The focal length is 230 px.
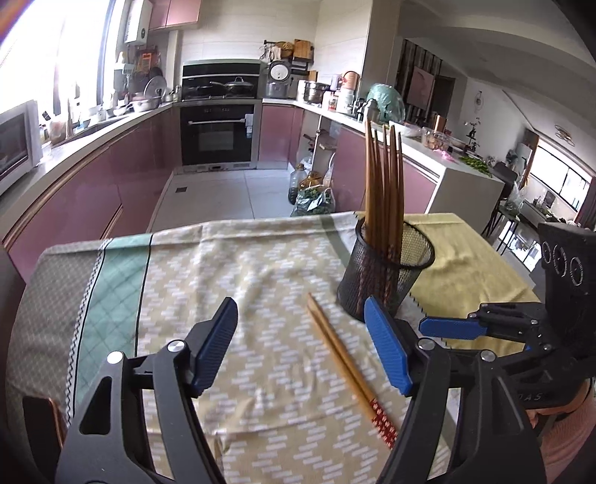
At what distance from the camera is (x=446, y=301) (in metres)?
0.281

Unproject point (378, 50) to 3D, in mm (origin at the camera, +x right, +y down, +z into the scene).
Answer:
(629, -1531, 1297)

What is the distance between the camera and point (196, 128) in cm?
190.2

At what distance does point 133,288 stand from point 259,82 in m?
2.656

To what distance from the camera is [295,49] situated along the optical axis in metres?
2.010

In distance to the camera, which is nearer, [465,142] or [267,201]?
[267,201]

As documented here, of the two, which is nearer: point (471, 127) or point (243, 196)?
point (243, 196)

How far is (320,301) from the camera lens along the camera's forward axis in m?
0.264

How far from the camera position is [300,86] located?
6.641ft

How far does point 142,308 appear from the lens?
0.209 meters

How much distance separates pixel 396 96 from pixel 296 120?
104.4cm

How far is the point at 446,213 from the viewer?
1.702 feet

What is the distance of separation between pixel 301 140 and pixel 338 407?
2.161 metres

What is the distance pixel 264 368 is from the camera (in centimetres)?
19.0

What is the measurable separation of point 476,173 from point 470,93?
14.119ft

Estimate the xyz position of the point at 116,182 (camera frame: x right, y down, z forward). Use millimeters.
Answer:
(-865, -271, 791)

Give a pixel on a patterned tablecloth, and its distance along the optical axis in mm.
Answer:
[261, 267], 292 mm

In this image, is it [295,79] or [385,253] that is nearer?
[385,253]
